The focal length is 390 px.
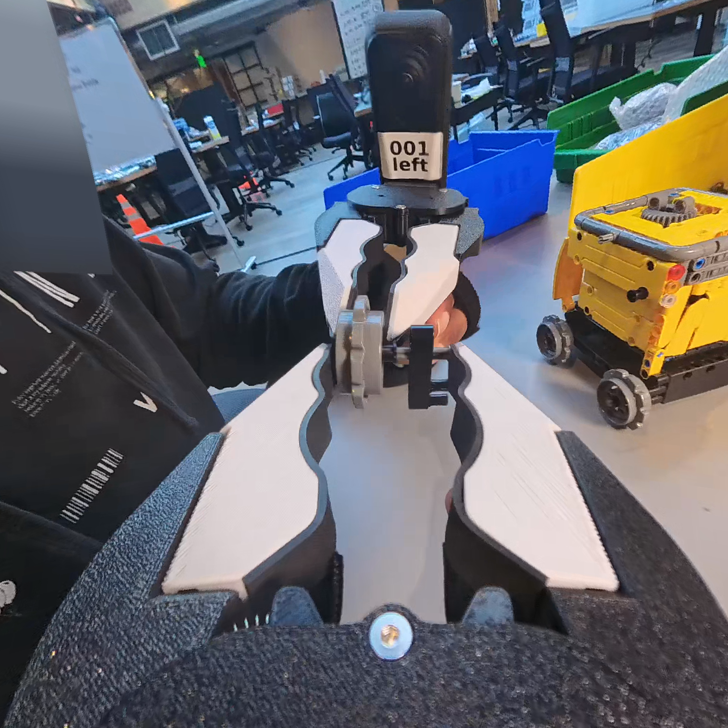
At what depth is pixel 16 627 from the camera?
168mm

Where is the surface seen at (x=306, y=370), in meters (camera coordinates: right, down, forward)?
(-0.016, 0.003, 0.119)

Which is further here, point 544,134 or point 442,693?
point 544,134

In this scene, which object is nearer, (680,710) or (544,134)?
(680,710)

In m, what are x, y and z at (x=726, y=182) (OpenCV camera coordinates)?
(0.438, -0.217, 0.441)

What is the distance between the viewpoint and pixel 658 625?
0.166 feet

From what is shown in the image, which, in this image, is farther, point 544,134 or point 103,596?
point 544,134

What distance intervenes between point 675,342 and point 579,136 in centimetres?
58.5

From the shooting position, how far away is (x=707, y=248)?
0.616ft

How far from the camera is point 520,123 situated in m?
4.059

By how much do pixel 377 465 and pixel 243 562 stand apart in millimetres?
226

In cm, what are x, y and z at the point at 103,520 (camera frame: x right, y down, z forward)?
(-14.0, 8.7, 22.0)

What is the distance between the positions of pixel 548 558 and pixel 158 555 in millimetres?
66

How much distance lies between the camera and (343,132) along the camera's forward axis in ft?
15.204

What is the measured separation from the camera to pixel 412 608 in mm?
196

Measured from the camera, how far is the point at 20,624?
0.169 meters

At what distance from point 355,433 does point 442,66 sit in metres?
0.245

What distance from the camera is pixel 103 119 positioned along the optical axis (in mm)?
2441

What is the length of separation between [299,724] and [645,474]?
242 mm

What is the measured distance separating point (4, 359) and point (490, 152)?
0.670 metres

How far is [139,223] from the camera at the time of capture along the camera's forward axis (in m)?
3.249
